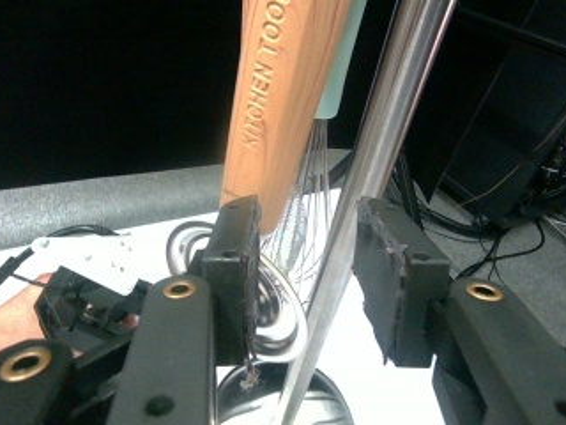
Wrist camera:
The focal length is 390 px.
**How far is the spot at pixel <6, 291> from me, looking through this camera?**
41 centimeters

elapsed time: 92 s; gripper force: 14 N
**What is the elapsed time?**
92 s

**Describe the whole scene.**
Two black gripper jaws with brass-coloured inserts reach in from the bottom, on either side of a slanted metal rod. Behind them are a wood-look handle, a whisk with a pale green handle and a shiny metal utensil, over a white surface. The background is dark, with grey flooring and black cables.

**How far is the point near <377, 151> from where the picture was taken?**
15 centimeters

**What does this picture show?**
A black two-jaw gripper is open around a shiny metal rod, with kitchen utensils hanging just behind it above a white surface.

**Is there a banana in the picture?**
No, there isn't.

